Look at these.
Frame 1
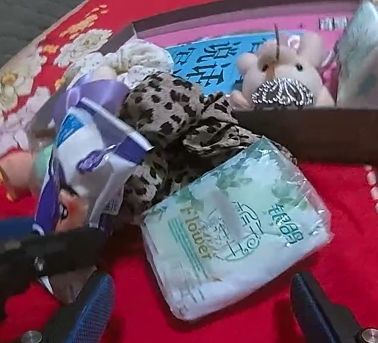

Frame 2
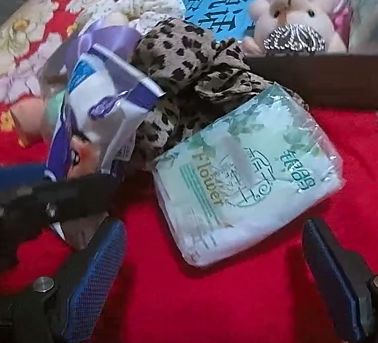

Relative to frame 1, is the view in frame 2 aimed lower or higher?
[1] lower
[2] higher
1
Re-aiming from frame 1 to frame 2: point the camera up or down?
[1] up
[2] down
2
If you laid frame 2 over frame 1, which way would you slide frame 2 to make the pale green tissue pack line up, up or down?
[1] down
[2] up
1
